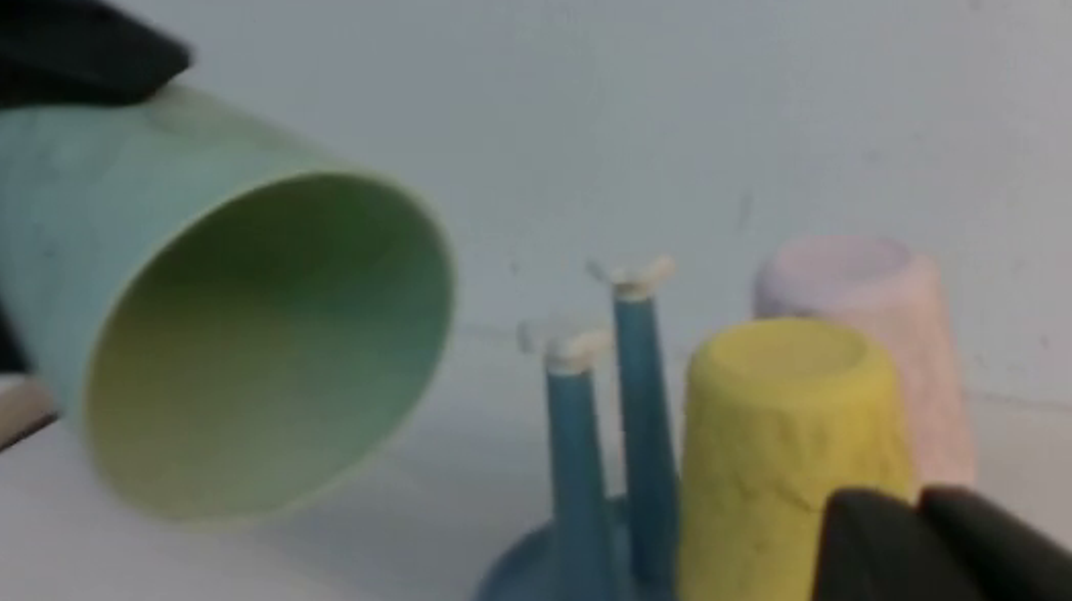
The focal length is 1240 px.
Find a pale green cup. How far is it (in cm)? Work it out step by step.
Position in the image: (228, 299)
Edge pixels: (114, 109), (344, 469)
Apparent size = √((344 − 114)² + (469 − 109)²) = 427 px
Actual size ≈ 8.0 cm
Depth = focal length × actual size ÷ apparent size = 1240 × 8.0 ÷ 427 = 23.2 cm
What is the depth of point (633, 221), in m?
0.697
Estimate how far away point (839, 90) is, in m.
0.611
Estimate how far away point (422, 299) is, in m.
0.236
